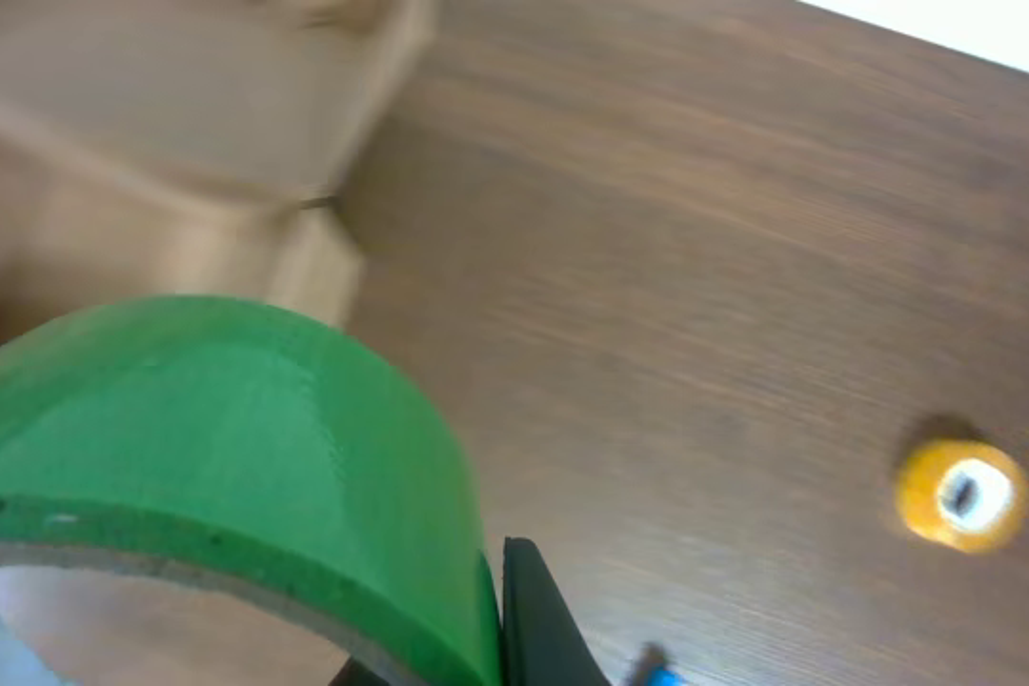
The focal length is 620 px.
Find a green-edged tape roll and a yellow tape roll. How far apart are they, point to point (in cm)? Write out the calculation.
Green-edged tape roll: at (181, 441), depth ≈ 6.3 cm
Yellow tape roll: at (961, 496), depth ≈ 33.7 cm
Gap across the image ≈ 30.7 cm
Depth gap = 33.7 − 6.3 = 27.4 cm
Straight-line distance = √(gap across the image² + depth gap²) = √(30.7² + 27.4²) = 41.1 cm
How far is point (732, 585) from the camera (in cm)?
33.8
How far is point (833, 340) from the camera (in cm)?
35.3
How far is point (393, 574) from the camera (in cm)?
6.4
